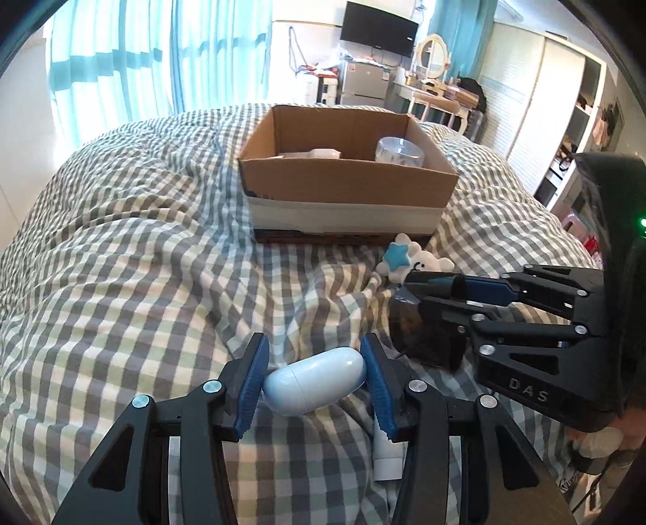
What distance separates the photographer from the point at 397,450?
13.2 cm

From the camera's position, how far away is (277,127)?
32.9 cm

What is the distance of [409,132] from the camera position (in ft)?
1.027

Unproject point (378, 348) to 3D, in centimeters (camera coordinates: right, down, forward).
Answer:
(2.8, 3.1, 10.3)

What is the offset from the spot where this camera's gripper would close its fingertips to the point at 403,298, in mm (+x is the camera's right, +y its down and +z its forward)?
(63, -20, 33)

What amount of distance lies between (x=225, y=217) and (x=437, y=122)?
114.12 inches

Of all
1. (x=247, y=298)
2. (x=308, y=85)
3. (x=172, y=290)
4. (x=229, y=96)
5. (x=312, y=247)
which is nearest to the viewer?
(x=172, y=290)

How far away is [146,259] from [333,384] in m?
0.159

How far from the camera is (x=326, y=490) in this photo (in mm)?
94

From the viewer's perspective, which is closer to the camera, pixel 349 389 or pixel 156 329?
pixel 349 389

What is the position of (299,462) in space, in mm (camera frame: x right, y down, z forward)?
(-8, 97, 104)

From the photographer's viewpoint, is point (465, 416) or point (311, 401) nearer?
point (465, 416)

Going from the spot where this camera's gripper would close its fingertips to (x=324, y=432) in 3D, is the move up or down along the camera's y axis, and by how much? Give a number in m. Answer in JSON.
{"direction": "down", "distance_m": 0.056}

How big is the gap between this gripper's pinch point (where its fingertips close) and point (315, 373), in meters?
0.038

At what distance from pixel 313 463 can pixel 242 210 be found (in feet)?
0.956

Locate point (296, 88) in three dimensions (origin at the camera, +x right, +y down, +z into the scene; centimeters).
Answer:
(-15.0, -161.6, 168.2)

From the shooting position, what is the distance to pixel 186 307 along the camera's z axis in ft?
0.492

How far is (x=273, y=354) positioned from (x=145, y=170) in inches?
11.58

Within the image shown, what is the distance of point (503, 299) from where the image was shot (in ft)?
0.437

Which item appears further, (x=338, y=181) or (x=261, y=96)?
(x=261, y=96)

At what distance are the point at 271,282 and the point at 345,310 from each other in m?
0.085

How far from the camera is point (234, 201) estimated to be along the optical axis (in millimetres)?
315

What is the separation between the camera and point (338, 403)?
15.5 cm

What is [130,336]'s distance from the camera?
114mm

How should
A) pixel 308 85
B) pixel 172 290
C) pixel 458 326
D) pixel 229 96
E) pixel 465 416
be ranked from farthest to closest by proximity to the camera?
pixel 229 96
pixel 308 85
pixel 172 290
pixel 458 326
pixel 465 416

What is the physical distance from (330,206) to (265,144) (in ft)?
0.450

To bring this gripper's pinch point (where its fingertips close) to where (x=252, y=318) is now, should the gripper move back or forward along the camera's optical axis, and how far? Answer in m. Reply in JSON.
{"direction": "forward", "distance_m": 0.049}
